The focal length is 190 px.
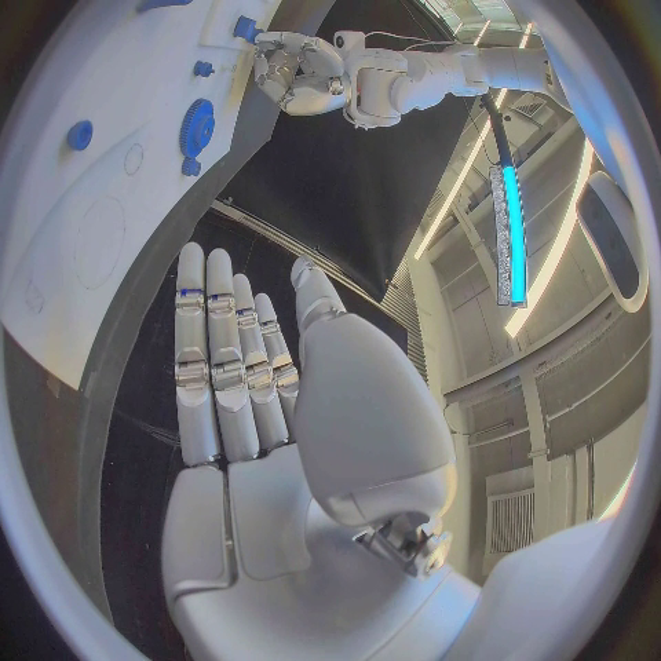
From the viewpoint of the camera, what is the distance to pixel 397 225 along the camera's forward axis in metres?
1.217

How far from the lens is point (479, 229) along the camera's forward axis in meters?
2.115

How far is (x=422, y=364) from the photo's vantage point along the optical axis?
1555 millimetres

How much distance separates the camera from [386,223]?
1198 mm

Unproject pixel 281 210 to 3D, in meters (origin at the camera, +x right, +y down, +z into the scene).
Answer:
(-0.256, -0.577, 1.014)

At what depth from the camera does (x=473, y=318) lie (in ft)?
7.301

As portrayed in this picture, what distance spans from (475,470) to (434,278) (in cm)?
229.4

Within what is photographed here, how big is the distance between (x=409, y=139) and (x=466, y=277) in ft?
7.656

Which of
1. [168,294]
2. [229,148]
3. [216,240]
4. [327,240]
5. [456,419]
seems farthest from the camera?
[456,419]

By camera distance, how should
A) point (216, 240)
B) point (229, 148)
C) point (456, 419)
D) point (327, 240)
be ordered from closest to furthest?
point (229, 148), point (216, 240), point (327, 240), point (456, 419)

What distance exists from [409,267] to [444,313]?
80.2cm

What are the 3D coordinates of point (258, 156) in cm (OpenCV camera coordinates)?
(-37.0, -77.8, 83.0)

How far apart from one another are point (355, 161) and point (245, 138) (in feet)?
2.737

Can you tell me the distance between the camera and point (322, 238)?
1.167 m

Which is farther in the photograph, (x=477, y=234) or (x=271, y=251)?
(x=477, y=234)

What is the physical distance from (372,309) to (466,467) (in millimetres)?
1884

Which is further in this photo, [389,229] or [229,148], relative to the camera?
[389,229]

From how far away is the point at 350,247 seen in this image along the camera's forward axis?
1.235 m

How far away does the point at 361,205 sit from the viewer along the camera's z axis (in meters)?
1.101

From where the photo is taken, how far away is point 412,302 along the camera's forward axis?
186.6 centimetres

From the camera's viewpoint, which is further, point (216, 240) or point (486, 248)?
point (486, 248)

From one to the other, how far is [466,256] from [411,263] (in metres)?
1.145

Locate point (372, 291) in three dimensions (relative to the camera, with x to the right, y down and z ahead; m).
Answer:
(0.383, -0.246, 1.440)
